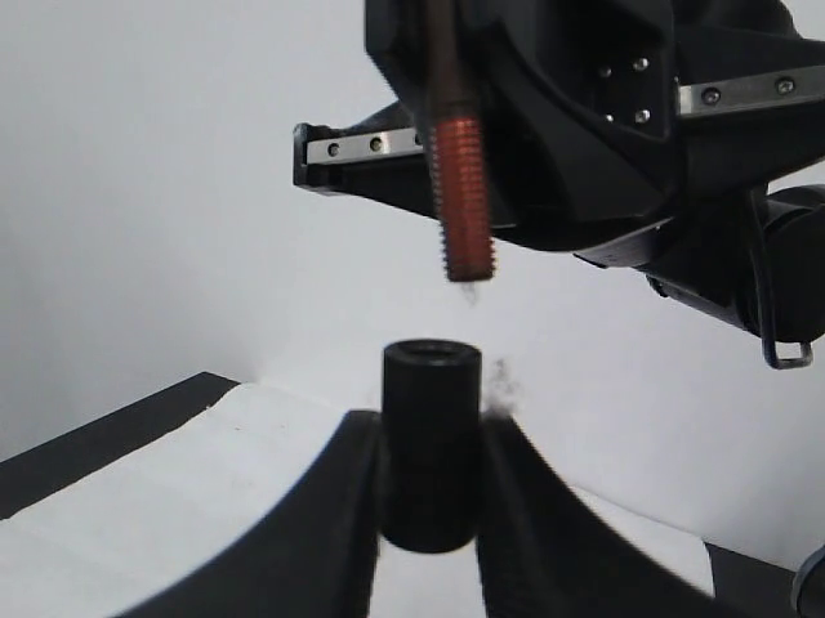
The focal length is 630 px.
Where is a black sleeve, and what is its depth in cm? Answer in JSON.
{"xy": [432, 444], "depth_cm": 10.3}
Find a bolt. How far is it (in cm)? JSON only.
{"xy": [458, 193], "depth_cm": 11.2}
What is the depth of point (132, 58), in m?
0.76
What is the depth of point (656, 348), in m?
0.64
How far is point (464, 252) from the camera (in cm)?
11.4
